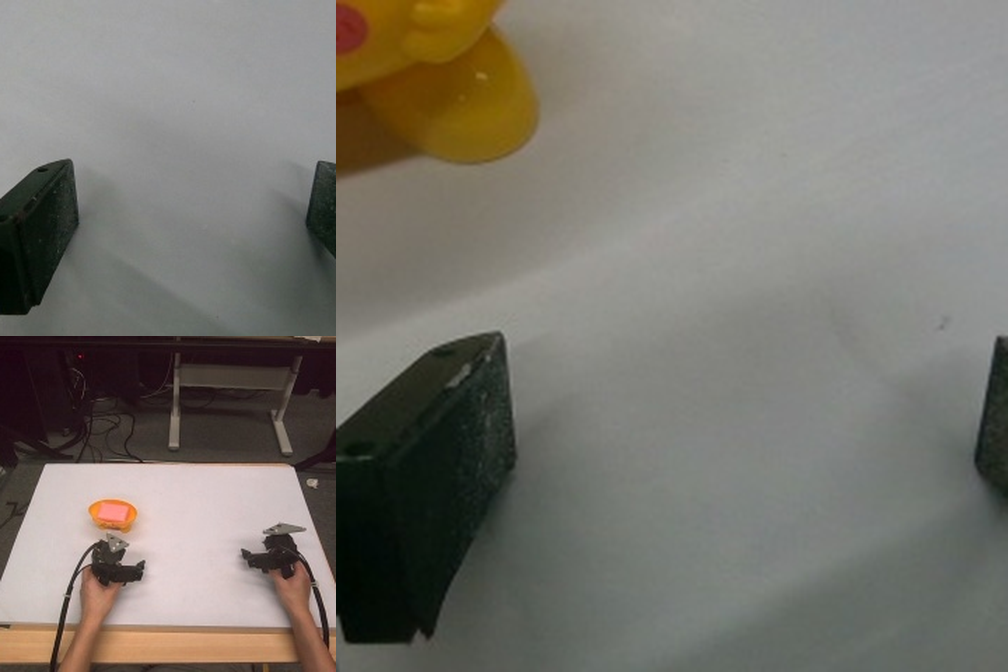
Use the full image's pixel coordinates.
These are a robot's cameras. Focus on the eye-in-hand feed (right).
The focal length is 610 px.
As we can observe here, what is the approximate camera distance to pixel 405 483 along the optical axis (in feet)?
0.208

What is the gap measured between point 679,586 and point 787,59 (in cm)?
12.3

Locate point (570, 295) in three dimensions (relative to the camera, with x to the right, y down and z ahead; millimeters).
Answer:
(-19, -8, 117)

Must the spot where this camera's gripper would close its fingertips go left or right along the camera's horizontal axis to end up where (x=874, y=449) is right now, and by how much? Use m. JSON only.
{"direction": "right", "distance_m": 0.022}

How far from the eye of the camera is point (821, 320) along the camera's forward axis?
0.113 meters

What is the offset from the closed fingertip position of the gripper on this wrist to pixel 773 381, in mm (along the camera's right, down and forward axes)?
(6, 1, -6)

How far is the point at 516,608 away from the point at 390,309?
6.1 centimetres

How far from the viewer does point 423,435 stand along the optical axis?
2.63 inches

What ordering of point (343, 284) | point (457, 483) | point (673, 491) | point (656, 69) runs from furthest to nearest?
point (656, 69) > point (343, 284) > point (673, 491) > point (457, 483)

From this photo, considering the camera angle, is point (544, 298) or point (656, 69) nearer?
point (544, 298)

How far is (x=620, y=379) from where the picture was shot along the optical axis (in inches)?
4.25

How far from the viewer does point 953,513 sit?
0.313ft

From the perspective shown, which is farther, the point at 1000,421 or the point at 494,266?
the point at 494,266

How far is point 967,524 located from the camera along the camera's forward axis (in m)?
0.095

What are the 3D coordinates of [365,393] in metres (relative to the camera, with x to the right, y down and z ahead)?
(-0.054, 0.010, 0.108)

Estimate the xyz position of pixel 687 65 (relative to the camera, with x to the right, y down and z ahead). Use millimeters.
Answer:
(4, -66, 148)

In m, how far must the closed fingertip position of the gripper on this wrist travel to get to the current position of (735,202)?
0.038

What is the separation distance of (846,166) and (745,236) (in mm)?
30

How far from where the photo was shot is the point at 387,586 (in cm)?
6.4

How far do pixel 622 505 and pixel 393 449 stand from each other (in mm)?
44

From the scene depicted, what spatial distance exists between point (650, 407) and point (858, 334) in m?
0.040

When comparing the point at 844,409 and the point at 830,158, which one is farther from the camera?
the point at 830,158

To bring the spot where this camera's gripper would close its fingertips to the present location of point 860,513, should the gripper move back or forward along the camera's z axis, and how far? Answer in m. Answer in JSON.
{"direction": "back", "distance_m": 0.017}

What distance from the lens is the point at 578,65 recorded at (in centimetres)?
14.8

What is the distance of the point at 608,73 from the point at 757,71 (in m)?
0.036

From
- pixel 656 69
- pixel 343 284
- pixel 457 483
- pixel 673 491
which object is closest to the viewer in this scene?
pixel 457 483

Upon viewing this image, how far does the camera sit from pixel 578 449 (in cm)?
10.2
